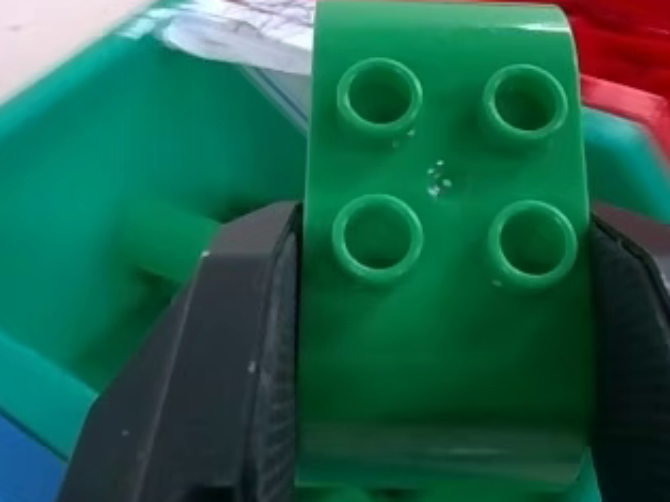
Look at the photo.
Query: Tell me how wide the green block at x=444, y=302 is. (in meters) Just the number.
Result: 0.030
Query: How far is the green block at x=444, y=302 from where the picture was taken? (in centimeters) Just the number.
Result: 9.0
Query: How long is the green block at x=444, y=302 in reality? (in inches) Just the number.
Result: 2.2
